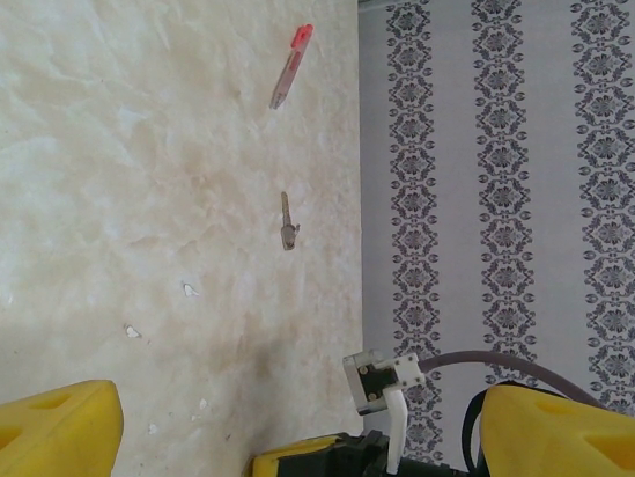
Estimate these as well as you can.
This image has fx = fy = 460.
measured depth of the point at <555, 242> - 0.661 meters
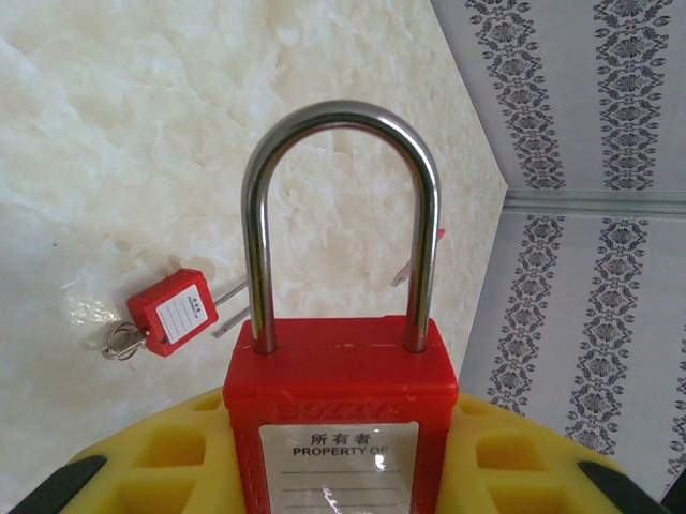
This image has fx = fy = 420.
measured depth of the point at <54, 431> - 0.232 meters
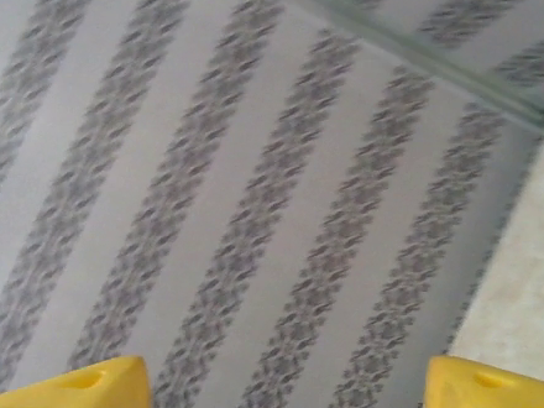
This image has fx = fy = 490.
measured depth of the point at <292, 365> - 0.776 meters
